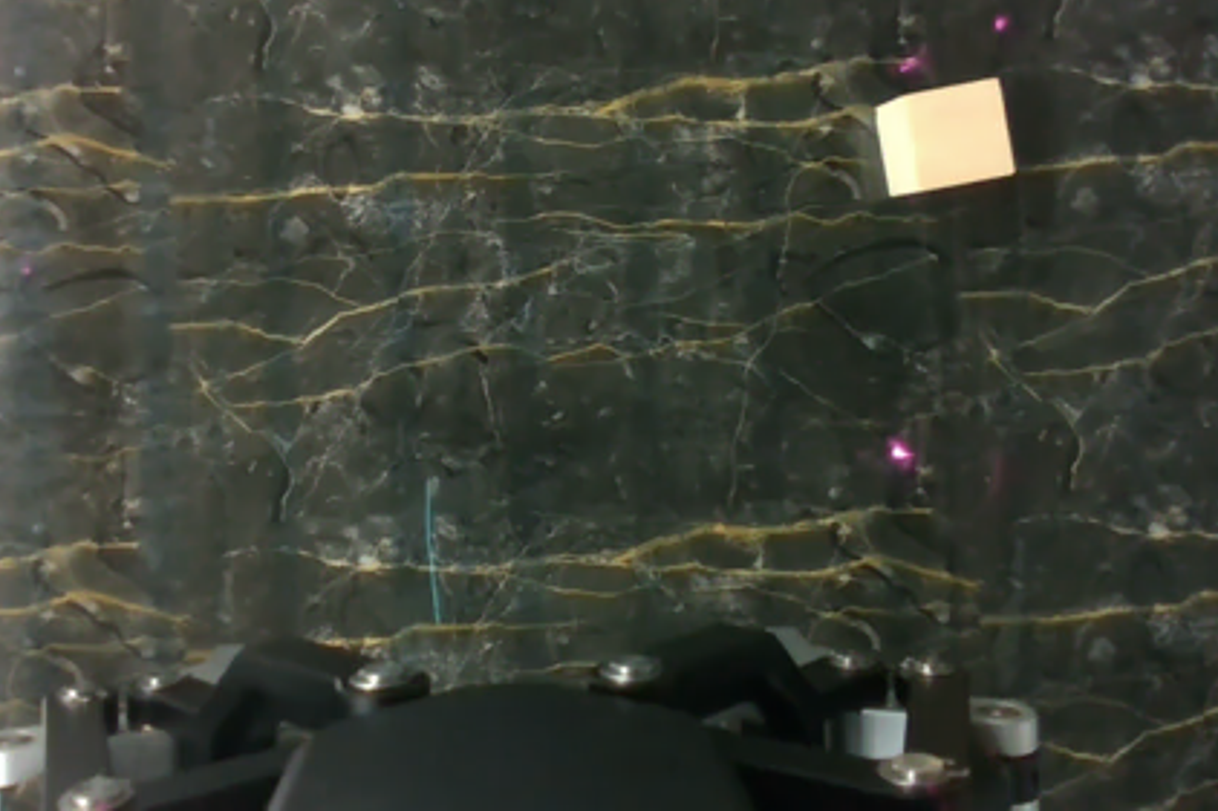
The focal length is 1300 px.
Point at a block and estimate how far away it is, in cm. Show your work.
Position in the image: (942, 128)
Edges: (882, 149), (1004, 126)
Apparent size = sqrt((1004 - 882)^2 + (149 - 126)^2) = 124 px
Physical size: about 3.7 cm
Depth = focal length * physical size / apparent size = 1300 * 3.7 / 124 = 38.8 cm
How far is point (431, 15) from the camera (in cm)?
42.6
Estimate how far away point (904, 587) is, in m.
0.429
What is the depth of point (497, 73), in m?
0.426
